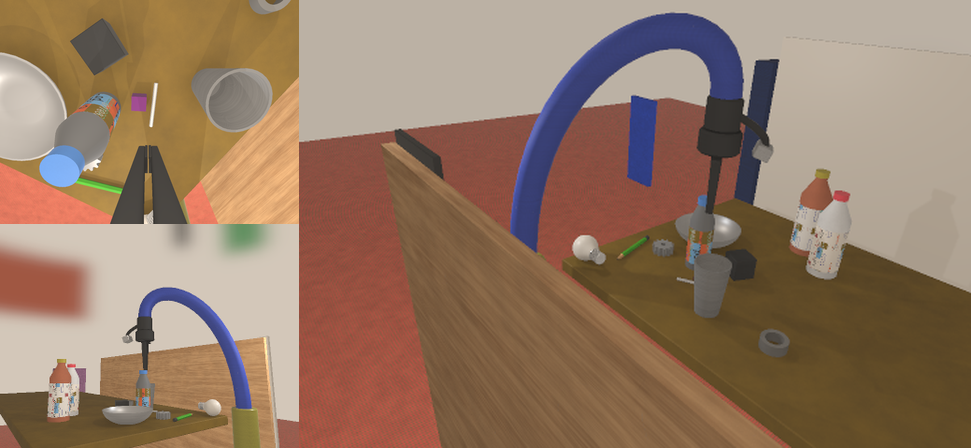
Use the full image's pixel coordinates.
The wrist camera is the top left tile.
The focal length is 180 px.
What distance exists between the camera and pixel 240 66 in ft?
0.89

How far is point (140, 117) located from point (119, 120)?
0.115 feet

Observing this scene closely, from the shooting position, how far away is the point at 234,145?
72.9cm

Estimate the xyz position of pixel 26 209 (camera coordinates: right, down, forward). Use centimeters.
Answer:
(-94.2, 74.9, 137.0)

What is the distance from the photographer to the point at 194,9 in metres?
0.24

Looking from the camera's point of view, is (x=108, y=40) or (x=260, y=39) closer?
(x=108, y=40)

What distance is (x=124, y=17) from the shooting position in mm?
246

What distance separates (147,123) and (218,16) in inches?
7.43

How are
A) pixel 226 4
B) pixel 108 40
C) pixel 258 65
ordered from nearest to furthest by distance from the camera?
pixel 108 40 < pixel 226 4 < pixel 258 65

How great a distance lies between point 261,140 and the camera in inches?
24.85

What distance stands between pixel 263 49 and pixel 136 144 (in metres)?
0.24

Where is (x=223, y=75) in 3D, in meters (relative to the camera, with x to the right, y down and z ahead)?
(0.070, -0.035, 0.171)

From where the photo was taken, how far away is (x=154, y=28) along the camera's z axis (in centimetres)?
25.1

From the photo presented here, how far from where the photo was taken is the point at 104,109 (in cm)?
21.4

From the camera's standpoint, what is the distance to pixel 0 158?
12.39 inches

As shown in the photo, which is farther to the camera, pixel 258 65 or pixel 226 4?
pixel 258 65

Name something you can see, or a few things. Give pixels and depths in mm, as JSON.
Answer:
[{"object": "bottle", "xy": [81, 139], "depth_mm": 157}, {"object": "cube", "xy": [139, 102], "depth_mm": 263}, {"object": "pencil", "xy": [99, 185], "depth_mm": 327}, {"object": "bowl", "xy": [28, 110], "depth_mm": 282}, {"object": "cup", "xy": [232, 97], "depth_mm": 239}]
